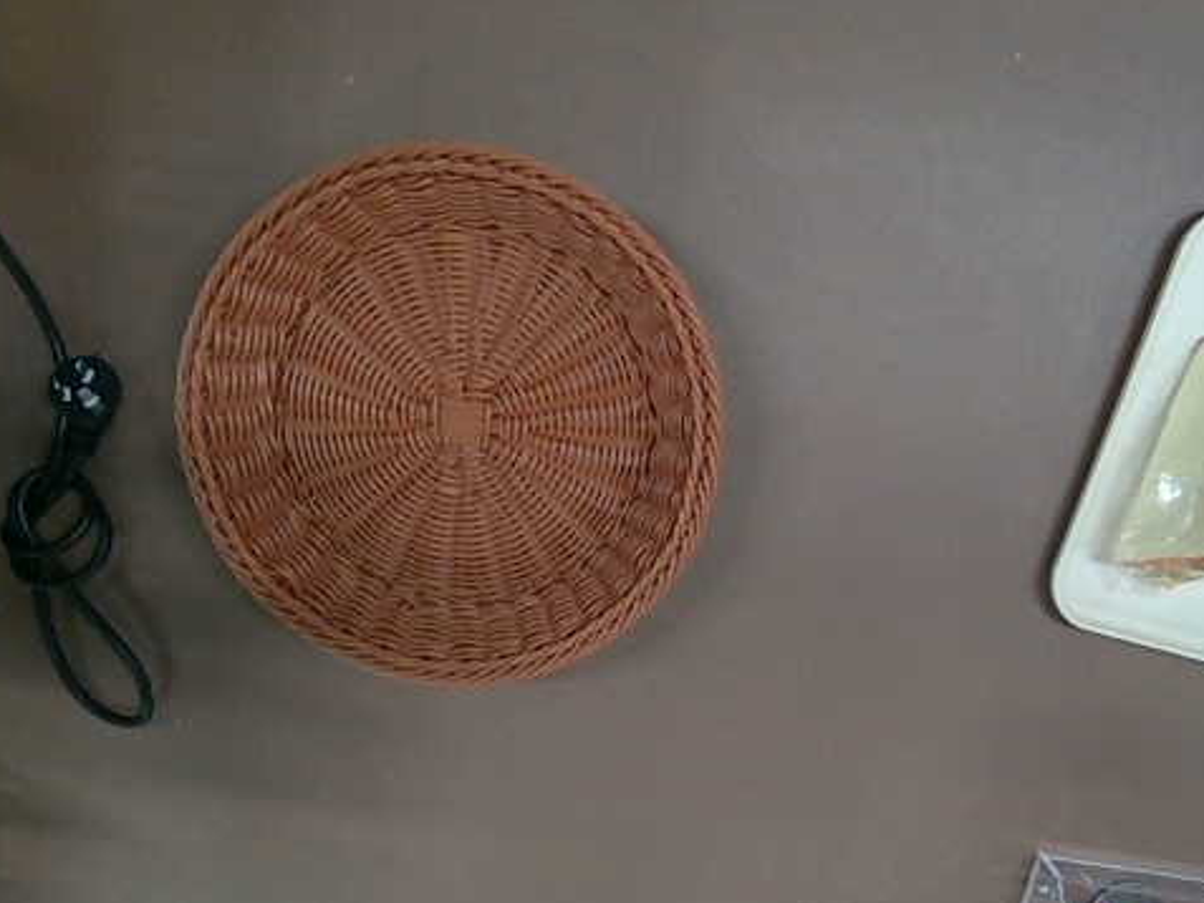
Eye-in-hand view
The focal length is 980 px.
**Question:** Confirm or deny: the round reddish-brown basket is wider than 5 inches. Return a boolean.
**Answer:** true

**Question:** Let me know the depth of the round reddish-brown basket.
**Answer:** approximately 22.5 inches

